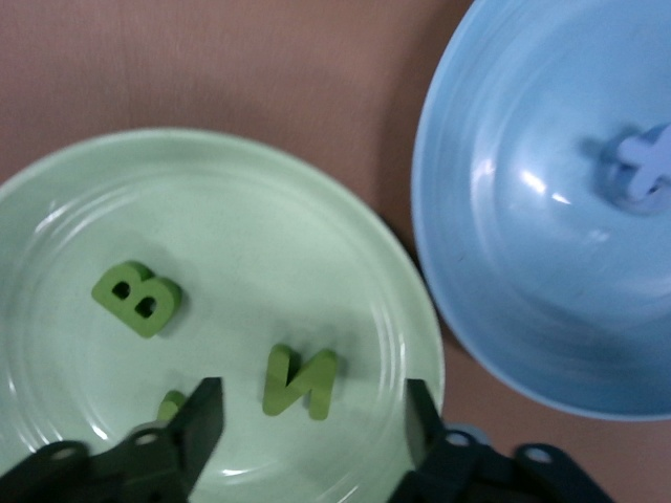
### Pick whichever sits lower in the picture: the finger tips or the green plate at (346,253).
the finger tips

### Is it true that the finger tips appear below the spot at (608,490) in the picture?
no

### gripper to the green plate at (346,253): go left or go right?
right

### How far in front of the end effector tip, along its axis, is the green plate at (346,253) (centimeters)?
0.8

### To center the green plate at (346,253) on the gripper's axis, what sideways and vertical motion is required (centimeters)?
right by 1.3 / up by 6.3

